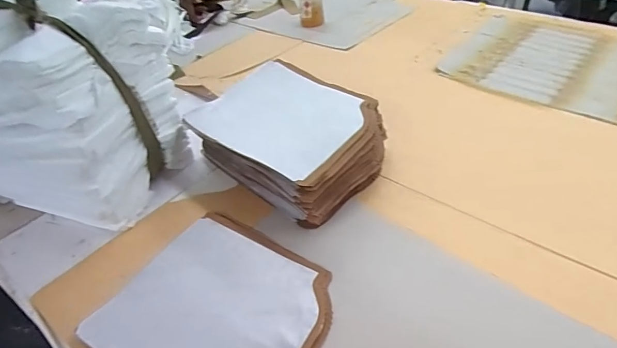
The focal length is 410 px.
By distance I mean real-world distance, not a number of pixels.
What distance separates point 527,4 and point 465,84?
59.79 inches

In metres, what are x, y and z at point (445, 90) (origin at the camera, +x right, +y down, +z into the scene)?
(0.279, -0.170, 0.843)

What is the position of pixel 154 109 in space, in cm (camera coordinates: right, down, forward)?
(-21.6, -9.1, 58.1)

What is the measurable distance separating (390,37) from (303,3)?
0.845 ft

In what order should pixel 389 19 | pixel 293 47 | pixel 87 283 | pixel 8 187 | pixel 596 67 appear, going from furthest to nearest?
pixel 389 19, pixel 293 47, pixel 596 67, pixel 8 187, pixel 87 283

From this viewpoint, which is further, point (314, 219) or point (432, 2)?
point (432, 2)

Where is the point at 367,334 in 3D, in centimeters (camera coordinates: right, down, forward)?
(6.4, 17.6, 45.4)

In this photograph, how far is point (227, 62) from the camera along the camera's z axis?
1.013 m

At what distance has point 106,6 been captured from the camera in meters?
0.514

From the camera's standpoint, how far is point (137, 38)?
21.28 inches

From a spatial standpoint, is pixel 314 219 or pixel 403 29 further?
pixel 403 29

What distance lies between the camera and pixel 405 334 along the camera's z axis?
1.483 feet

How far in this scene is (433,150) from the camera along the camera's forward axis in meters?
0.783

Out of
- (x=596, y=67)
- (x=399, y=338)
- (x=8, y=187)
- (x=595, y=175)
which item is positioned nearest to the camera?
(x=399, y=338)

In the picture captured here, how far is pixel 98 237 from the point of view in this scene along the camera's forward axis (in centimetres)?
58.2

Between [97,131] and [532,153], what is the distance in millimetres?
695

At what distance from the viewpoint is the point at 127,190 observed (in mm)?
563

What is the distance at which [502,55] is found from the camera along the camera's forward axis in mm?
936

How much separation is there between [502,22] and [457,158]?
0.513 m

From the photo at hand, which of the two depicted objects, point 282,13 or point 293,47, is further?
point 282,13

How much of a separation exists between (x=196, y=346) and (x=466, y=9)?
43.86 inches

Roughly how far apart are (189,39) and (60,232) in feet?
2.327

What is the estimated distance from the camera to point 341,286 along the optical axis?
1.652ft
